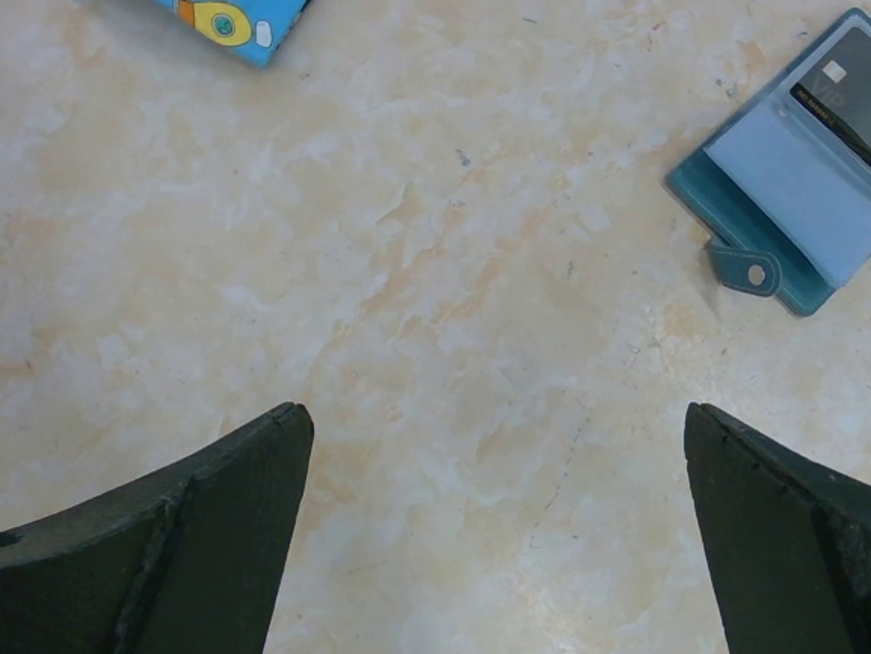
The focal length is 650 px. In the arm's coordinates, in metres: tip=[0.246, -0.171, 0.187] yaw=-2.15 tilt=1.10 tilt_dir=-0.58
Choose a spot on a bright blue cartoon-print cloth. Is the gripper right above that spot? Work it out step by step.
Bright blue cartoon-print cloth: at (242, 8)
Going straight down, the gripper lands at: (491, 457)
Gap right in the picture ≈ -0.128 m
Gap up in the picture ≈ 0.221 m
Picture right, in the arm's axes = (cos(yaw), sin(yaw)) = (cos(-2.15), sin(-2.15)) = (-0.547, -0.837)
Picture up, in the arm's axes = (-sin(yaw), cos(yaw)) = (0.837, -0.547)
Move = gap right × picture right + gap up × picture up = -0.128 × (-0.547, -0.837) + 0.221 × (0.837, -0.547) = (0.255, -0.014) m
New position = tip + move = (0.246, -0.171) + (0.255, -0.014) = (0.501, -0.185) m
Distance to move = √(0.255² + (-0.014)²) = 0.255 m
Lined up (within 0.02 m)? 0.255 ≥ 0.02, so no
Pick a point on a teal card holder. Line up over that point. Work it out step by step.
Teal card holder: at (829, 156)
Going straight down, the gripper lands at: (491, 457)
Gap right in the picture ≈ 0.180 m
Gap up in the picture ≈ 0.160 m
Picture right, in the arm's axes = (cos(yaw), sin(yaw)) = (cos(-2.15), sin(-2.15)) = (-0.547, -0.837)
Picture up, in the arm's axes = (-sin(yaw), cos(yaw)) = (0.837, -0.547)
Move = gap right × picture right + gap up × picture up = 0.180 × (-0.547, -0.837) + 0.160 × (0.837, -0.547) = (0.035, -0.238) m
New position = tip + move = (0.246, -0.171) + (0.035, -0.238) = (0.281, -0.409) m
Distance to move = √(0.035² + (-0.238)²) = 0.241 m
Lined up to begin with (within 0.02 m)? 0.241 ≥ 0.02, so no
